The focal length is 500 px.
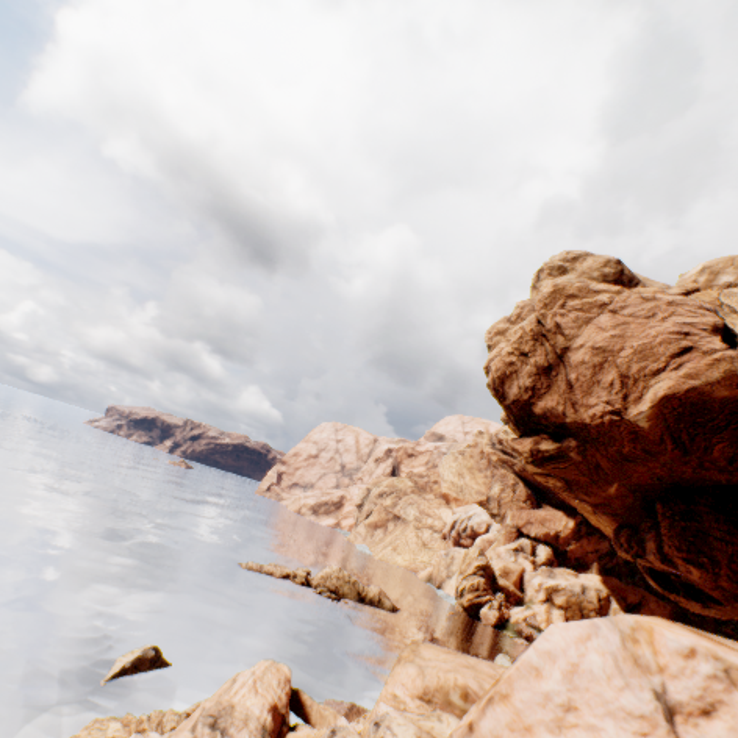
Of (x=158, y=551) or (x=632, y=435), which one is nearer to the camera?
(x=632, y=435)

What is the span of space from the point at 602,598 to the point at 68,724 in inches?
2458

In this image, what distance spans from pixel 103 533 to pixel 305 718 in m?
39.7

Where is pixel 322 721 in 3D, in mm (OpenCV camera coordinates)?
(-1364, 10258, 14097)

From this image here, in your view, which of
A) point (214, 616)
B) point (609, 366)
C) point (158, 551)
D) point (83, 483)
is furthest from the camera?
point (83, 483)

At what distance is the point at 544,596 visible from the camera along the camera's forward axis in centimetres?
6391

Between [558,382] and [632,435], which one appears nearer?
[632,435]

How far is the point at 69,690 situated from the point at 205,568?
26054mm

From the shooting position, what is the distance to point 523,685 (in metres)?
9.61

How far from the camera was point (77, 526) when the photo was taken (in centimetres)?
4537

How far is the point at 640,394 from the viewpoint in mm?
34158

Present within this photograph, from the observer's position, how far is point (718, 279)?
148 ft

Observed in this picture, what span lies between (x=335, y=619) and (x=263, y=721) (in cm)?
3239

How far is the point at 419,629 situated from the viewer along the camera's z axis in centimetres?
4838

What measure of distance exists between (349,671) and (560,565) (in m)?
51.2

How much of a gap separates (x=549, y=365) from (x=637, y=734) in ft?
112

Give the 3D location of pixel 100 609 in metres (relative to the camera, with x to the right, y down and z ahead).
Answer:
(-16.23, 14.57, 28.78)

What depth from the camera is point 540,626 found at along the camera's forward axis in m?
60.6

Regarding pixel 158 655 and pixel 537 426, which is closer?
pixel 158 655

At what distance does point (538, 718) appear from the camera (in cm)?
920

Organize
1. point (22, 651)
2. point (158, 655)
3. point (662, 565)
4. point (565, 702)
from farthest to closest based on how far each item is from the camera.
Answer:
point (662, 565) > point (158, 655) > point (22, 651) > point (565, 702)

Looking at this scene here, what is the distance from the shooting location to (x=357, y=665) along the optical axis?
33.5 meters

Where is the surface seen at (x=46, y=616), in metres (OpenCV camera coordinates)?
(-17.45, 13.44, 25.52)
